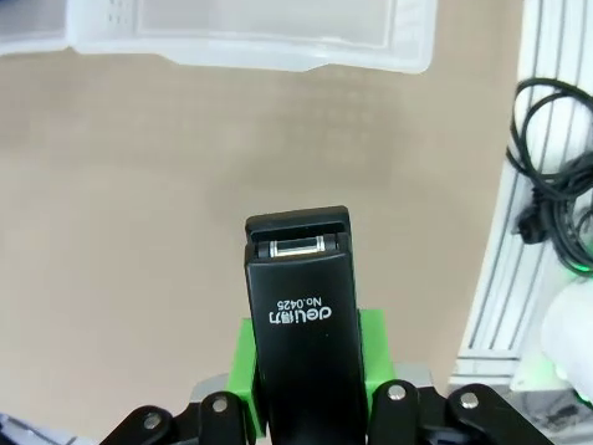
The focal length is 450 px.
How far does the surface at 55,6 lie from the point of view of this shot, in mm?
Around 296 millimeters

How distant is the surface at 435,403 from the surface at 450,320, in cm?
Around 29.7 centimeters

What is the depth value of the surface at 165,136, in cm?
Around 33.4 centimeters

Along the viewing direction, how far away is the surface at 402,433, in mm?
Around 89 millimeters

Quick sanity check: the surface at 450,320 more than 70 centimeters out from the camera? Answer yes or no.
No

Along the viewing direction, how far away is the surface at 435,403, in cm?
Around 10.4 centimeters

